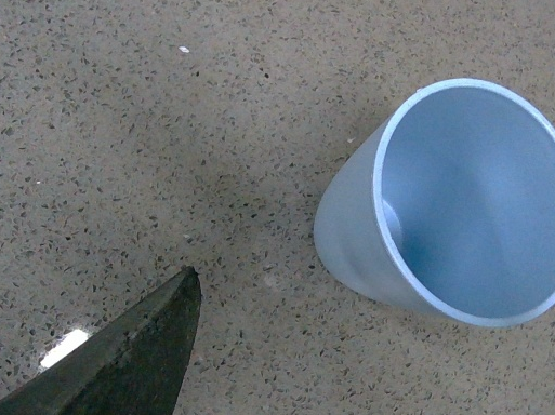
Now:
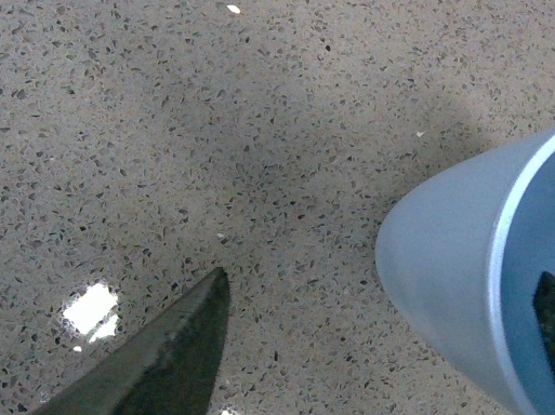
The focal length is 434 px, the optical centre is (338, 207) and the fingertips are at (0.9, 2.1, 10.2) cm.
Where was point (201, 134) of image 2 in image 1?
[164, 153]
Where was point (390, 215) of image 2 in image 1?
[319, 206]
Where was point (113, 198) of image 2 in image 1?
[92, 211]
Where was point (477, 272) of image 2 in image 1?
[373, 231]
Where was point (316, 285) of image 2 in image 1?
[271, 272]
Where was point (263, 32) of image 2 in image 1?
[210, 67]
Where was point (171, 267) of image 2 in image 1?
[146, 265]
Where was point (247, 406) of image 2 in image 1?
[219, 378]
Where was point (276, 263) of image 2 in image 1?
[235, 255]
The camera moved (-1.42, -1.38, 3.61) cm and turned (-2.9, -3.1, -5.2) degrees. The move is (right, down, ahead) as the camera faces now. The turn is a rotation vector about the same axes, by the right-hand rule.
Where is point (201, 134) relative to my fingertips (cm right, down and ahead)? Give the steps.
Same point in image 1: (164, 153)
Lens distortion: small
With the camera's turn undone = (164, 153) rotated by (2.9, 3.1, 5.2) degrees = (196, 117)
Disparity in y = 117 - 134 = -17 px
Pixels from centre = 117 - 207 = -90 px
Depth = (focal length * move down - pixels from centre * move ahead) / disparity = (434 * (-1.38) - (-90) * 3.61) / (-17) = (-598.92 - (-324.9)) / (-17) = -274.02 / (-17) = 16.1 cm
Right of the camera = (x - centre x) * depth / focal length = (201 - 338) * 16.1 / 434 = -5.1 cm
Down from the camera = (y - centre y) * depth / focal length = (134 - 207) * 16.1 / 434 = -2.7 cm
From the fingertips = (right, down, depth) - fingertips = (-5.1, -2.7, 16.1) - (0.9, 2.1, 10.2) = (-6.0, -4.8, 5.9) cm
Would closing now pinch that exact spot? no
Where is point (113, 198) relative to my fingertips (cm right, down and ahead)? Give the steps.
Same point in image 1: (92, 211)
Lens distortion: small
With the camera's turn undone = (92, 211) rotated by (2.9, 3.1, 5.2) degrees = (123, 169)
Disparity in y = 169 - 198 = -29 px
Pixels from centre = 169 - 207 = -38 px
Depth = (focal length * move down - pixels from centre * move ahead) / disparity = (434 * (-1.38) - (-38) * 3.61) / (-29) = (-598.92 - (-137.18)) / (-29) = -461.74 / (-29) = 15.9 cm
Right of the camera = (x - centre x) * depth / focal length = (113 - 338) * 15.9 / 434 = -8.2 cm
Down from the camera = (y - centre y) * depth / focal length = (198 - 207) * 15.9 / 434 = -0.3 cm
From the fingertips = (right, down, depth) - fingertips = (-8.2, -0.3, 15.9) - (0.9, 2.1, 10.2) = (-9.1, -2.4, 5.7) cm
Would closing now pinch that exact spot? no
